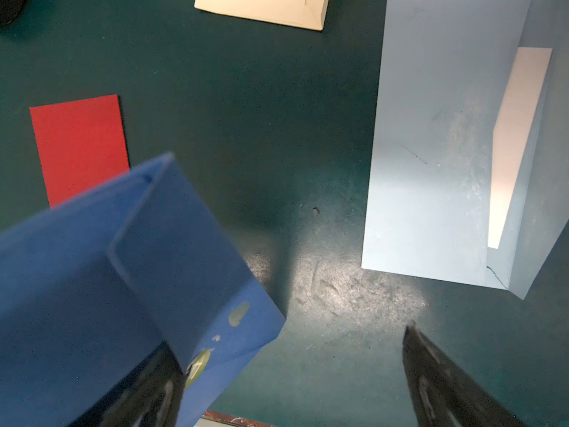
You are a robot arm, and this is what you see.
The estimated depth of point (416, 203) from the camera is 18.6 cm.
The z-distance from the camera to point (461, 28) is 16.1 cm.
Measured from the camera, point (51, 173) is 26.5 cm away.
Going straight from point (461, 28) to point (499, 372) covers 25.0 cm.
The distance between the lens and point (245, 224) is 22.4 cm.
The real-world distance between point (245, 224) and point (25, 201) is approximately 26.6 cm.
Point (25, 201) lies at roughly 28.0 cm from the camera.
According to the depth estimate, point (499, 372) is 19.4 cm from the camera.
